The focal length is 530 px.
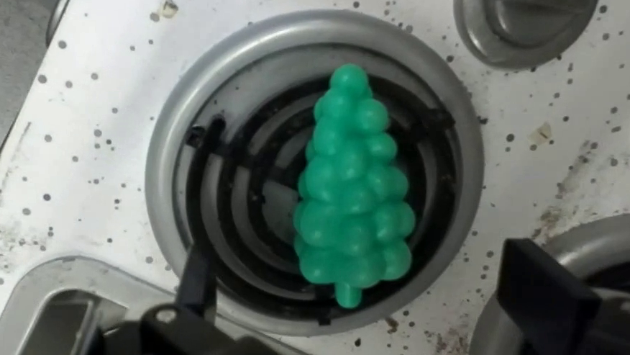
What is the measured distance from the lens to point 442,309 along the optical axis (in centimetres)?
25.4

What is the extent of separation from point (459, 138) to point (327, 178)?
0.068 meters

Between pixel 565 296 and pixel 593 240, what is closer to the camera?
pixel 565 296

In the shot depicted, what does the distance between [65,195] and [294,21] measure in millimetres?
114

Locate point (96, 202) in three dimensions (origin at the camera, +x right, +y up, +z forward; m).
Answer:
(-0.090, -0.010, 0.211)

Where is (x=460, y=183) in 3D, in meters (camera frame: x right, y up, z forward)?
(0.060, -0.003, 0.224)

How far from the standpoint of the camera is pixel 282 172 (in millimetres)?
206

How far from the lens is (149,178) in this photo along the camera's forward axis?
0.206 m

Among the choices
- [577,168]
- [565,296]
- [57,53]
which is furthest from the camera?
[577,168]

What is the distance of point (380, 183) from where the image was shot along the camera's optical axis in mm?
181

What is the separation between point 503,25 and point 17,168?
196 mm

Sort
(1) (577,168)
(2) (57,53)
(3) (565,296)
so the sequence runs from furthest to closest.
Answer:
(1) (577,168), (2) (57,53), (3) (565,296)

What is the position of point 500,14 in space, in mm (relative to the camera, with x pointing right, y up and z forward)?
(69, 61, 207)

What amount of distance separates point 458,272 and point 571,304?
0.117m

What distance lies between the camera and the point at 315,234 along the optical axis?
0.181 m

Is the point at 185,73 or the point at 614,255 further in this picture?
the point at 614,255

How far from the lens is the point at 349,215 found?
0.181 meters

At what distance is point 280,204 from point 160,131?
0.183 ft

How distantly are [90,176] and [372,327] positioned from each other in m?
0.145

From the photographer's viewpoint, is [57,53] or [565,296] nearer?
[565,296]

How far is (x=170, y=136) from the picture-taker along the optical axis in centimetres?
19.9

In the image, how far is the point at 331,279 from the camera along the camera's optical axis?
0.617 feet

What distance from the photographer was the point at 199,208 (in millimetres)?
206
